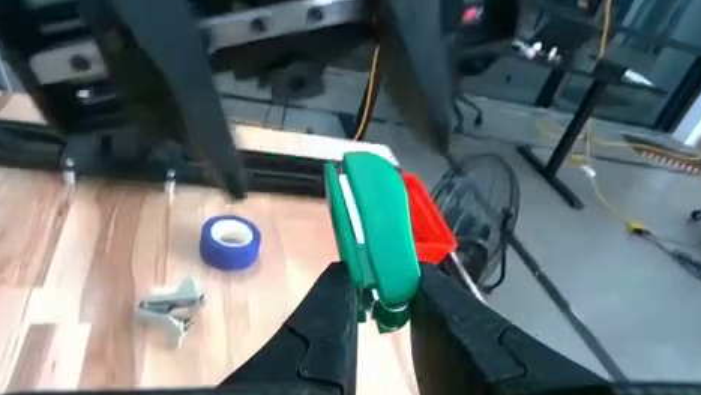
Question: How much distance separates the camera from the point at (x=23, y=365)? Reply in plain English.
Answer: The point at (x=23, y=365) sits about 13.7 in away.

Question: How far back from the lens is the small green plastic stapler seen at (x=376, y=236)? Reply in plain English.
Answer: Roughly 4.0 in from the viewpoint.

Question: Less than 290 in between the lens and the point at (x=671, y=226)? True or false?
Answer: True

